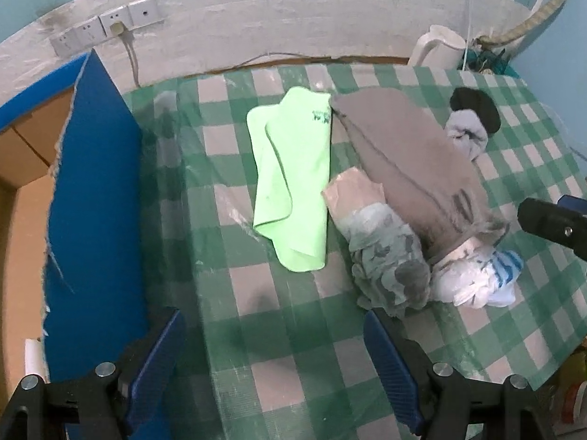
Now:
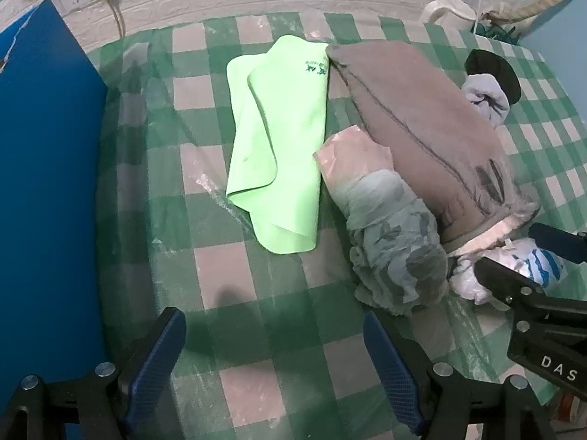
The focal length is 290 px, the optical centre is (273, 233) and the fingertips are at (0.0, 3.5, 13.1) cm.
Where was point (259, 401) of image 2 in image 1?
[283, 390]
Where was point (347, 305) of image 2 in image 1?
[351, 311]
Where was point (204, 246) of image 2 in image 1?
[237, 266]
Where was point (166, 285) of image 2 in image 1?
[207, 298]
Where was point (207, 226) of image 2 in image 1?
[239, 251]
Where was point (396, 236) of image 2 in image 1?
[386, 254]
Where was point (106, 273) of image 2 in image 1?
[153, 289]
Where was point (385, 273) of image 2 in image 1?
[379, 283]
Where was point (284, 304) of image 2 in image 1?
[301, 311]
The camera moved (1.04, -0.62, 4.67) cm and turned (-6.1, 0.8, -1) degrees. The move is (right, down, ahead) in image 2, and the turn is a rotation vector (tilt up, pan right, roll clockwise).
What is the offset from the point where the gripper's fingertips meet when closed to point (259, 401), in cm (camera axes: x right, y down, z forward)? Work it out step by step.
Same point in image 1: (283, 390)
Lens distortion: significant, but it mostly cancels in the depth
Corrected for the turn = (283, 390) rotated by (6.1, -0.8, 1) degrees = (276, 352)
Parallax in y = 352 − 401 = -49 px
Pixels from centre = 352 − 233 = 119 px
Depth = (focal length × move down − pixels from centre × move ahead) ÷ parallax = (290 × (-0.62) − 119 × 4.67) ÷ (-49) = (-179.8 − 555.73) ÷ (-49) = -735.53 ÷ (-49) = 15.0 cm
Right of the camera ≈ -0.8 cm
Down from the camera ≈ 9.8 cm
Offset = (right, down, depth) − fingertips = (-0.8, 9.8, 15.0) − (0.0, 3.5, 13.1) = (-0.8, 6.3, 1.9) cm
Would closing now pinch that exact spot? no
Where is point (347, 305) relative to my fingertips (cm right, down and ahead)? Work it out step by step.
Same point in image 1: (351, 311)
Lens distortion: small
Corrected for the turn = (351, 311) rotated by (6.1, -0.8, 1) degrees = (344, 280)
Parallax in y = 280 − 305 = -25 px
Pixels from centre = 280 − 233 = 47 px
Depth = (focal length × move down − pixels from centre × move ahead) ÷ parallax = (290 × (-0.62) − 47 × 4.67) ÷ (-25) = (-179.8 − 219.49) ÷ (-25) = -399.29 ÷ (-25) = 16.0 cm
Right of the camera ≈ 4.3 cm
Down from the camera ≈ 4.1 cm
Offset = (right, down, depth) − fingertips = (4.3, 4.1, 16.0) − (0.0, 3.5, 13.1) = (4.3, 0.6, 2.9) cm
Would closing now pinch that exact spot? no
